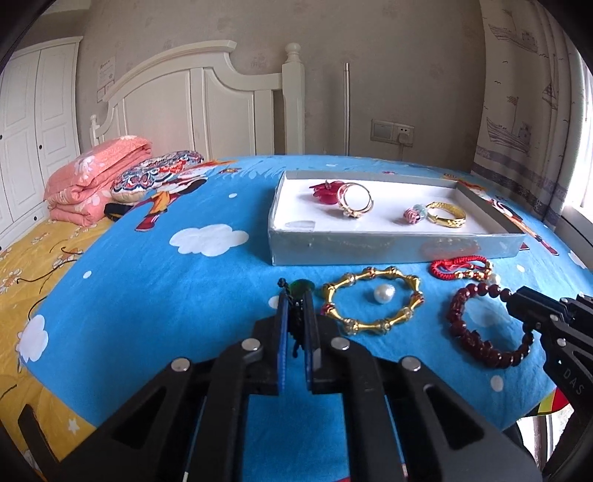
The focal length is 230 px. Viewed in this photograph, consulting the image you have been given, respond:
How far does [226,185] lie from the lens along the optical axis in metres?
0.366

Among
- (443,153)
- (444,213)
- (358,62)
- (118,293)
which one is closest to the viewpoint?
(118,293)

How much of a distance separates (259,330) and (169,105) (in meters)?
1.214

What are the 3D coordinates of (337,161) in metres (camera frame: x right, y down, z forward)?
(0.098, -0.194, 0.504)

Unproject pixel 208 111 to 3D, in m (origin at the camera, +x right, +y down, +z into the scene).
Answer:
(-0.388, -0.591, 0.844)

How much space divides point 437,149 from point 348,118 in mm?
401

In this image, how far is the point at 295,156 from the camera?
53.1 centimetres

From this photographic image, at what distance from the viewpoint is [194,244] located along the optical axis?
21.9 centimetres

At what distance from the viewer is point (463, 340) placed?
11.0 centimetres

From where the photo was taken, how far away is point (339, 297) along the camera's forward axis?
15.8 centimetres

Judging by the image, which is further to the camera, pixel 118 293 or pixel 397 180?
pixel 397 180

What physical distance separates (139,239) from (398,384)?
0.943ft

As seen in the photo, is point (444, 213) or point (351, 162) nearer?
point (444, 213)

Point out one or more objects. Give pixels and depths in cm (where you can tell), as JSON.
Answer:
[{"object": "gold bamboo-link bracelet", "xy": [374, 274]}, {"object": "curtain", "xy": [526, 104]}, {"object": "gold hoop", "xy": [354, 200]}, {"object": "grey tray", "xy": [389, 248], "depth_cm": 17.6}, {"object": "gold bangle", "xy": [445, 215]}, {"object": "green pendant", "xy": [302, 286]}]

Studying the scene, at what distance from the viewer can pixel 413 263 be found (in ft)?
0.610

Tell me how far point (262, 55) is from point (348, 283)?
995 mm

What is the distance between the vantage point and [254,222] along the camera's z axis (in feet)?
0.833

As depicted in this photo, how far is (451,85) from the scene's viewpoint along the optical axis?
58.1 cm
